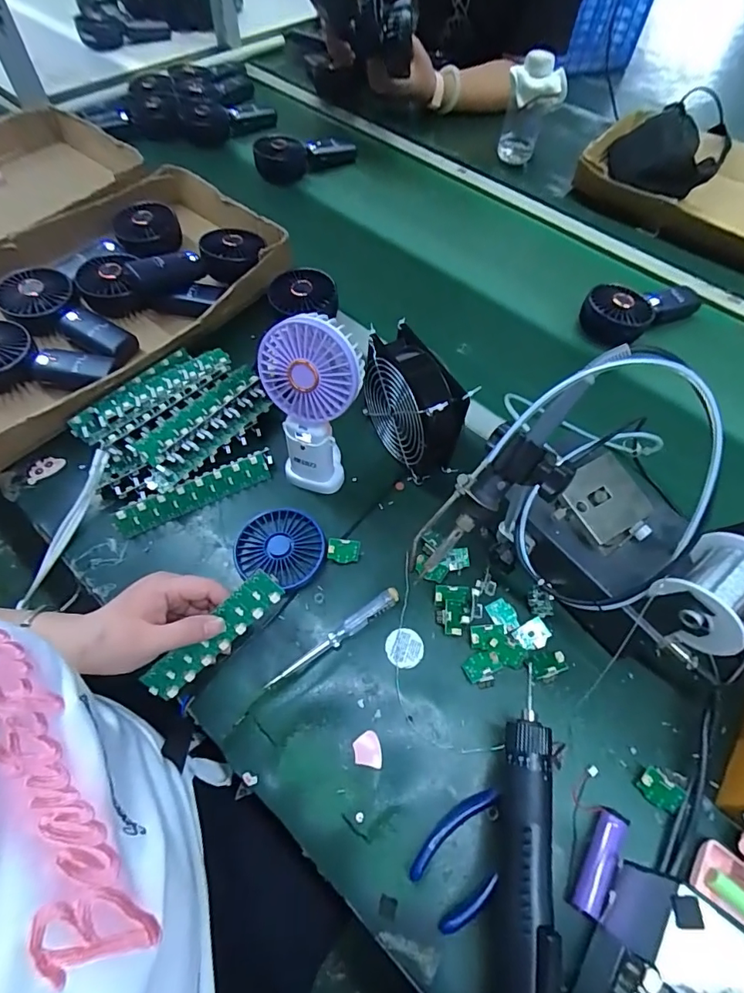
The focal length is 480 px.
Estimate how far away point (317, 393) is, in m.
0.42
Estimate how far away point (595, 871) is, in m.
0.35
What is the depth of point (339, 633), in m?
0.43
